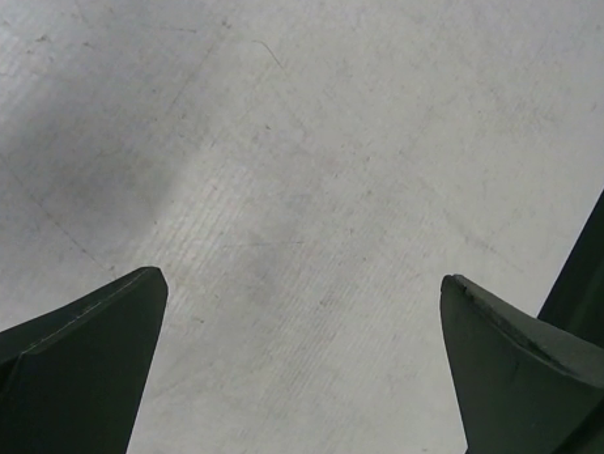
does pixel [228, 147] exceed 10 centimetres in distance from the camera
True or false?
true

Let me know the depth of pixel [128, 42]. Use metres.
0.230 metres

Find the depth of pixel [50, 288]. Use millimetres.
232 millimetres

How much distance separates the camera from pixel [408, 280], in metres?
0.329 metres

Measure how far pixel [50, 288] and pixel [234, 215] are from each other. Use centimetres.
9.2 centimetres

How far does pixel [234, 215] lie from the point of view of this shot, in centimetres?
26.7 centimetres

